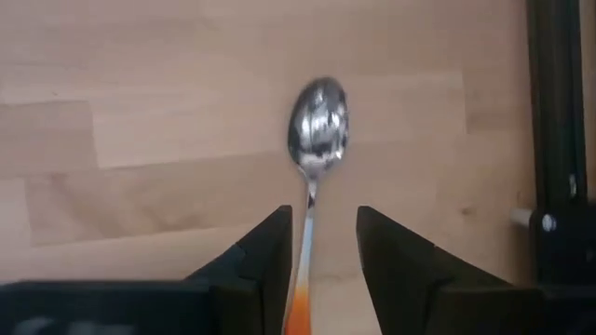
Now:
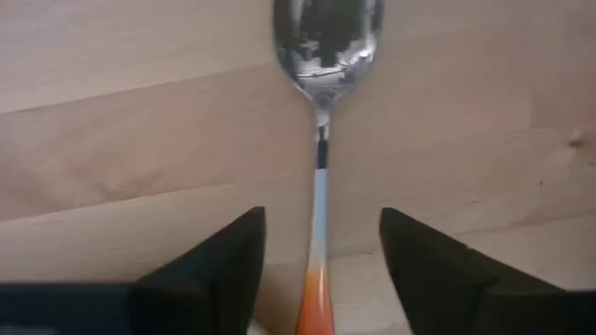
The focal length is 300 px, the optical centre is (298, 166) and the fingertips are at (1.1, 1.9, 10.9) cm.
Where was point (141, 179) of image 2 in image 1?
[189, 217]
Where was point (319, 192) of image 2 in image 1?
[307, 234]
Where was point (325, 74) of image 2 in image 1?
[316, 163]
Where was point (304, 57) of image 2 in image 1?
[304, 152]
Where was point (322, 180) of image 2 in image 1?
[310, 226]
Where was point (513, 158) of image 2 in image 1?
[428, 218]
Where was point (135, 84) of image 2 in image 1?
[197, 155]
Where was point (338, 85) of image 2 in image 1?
[323, 169]
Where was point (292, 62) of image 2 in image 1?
[297, 155]
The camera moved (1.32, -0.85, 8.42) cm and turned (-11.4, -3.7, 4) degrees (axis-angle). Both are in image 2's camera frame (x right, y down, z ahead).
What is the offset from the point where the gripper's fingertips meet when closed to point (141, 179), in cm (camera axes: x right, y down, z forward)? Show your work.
Match in image 1: (189, 217)
Lens distortion: small
With the camera's turn undone = (189, 217) rotated by (11.4, 3.7, -4) degrees = (214, 163)
Parallax in x = 214 - 141 = 73 px
Pixels from centre = 214 - 298 = -84 px
Depth = (focal length * move right - pixels from centre * move ahead) / parallax = (300 * 1.32 - (-84) * 8.42) / 73 = (396 - (-707.28)) / 73 = 1103.28 / 73 = 15.1 cm
Right of the camera = (x - centre x) * depth / focal length = (141 - 298) * 15.1 / 300 = -7.9 cm
Down from the camera = (y - centre y) * depth / focal length = (179 - 166) * 15.1 / 300 = 0.7 cm
From the fingertips = (right, down, depth) - fingertips = (-7.9, 0.7, 15.1) - (1.1, 1.9, 10.9) = (-9.0, -1.2, 4.2) cm
Between the fingers? no
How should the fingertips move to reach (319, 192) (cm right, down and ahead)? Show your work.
Match in image 1: (307, 234)
Lens distortion: small
With the camera's turn undone = (307, 234) rotated by (11.4, 3.7, -4) degrees = (329, 172)
Parallax in y = 172 - 192 = -20 px
Pixels from centre = 172 - 166 = 6 px
Depth = (focal length * move down - pixels from centre * move ahead) / parallax = (300 * (-0.85) - 6 * 8.42) / (-20) = (-255 - 50.52) / (-20) = -305.52 / (-20) = 15.3 cm
Right of the camera = (x - centre x) * depth / focal length = (319 - 298) * 15.3 / 300 = 1.1 cm
Down from the camera = (y - centre y) * depth / focal length = (192 - 166) * 15.3 / 300 = 1.3 cm
From the fingertips = (right, down, depth) - fingertips = (1.1, 1.3, 15.3) - (1.1, 1.9, 10.9) = (0.0, -0.6, 4.4) cm
Between the fingers? no
